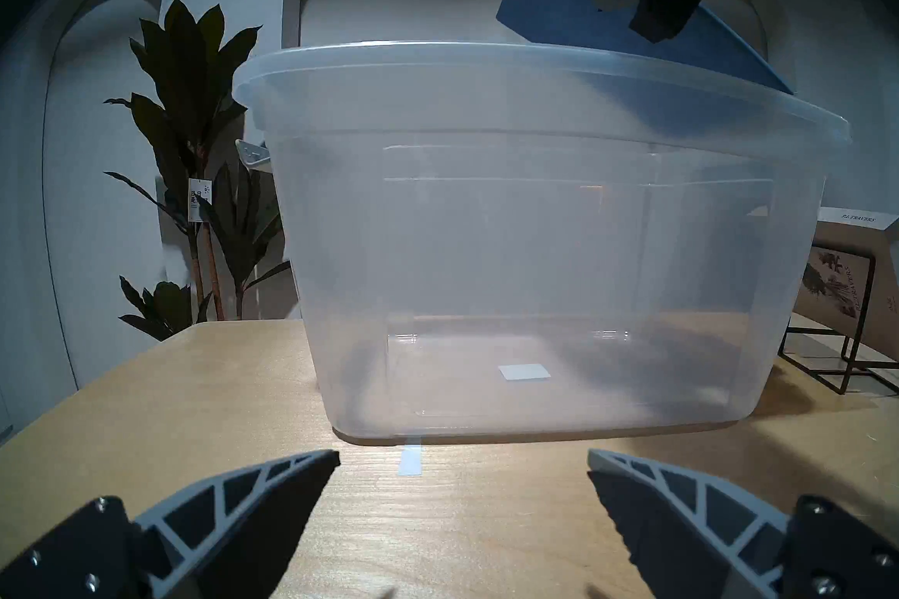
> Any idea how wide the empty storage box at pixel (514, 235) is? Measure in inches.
My estimate is 9.3 inches.
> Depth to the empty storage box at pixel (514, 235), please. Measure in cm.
That's 20.8 centimetres.
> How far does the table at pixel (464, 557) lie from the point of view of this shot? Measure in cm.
17.2 centimetres from the camera.
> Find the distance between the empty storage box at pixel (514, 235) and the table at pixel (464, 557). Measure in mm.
I'd say 168 millimetres.
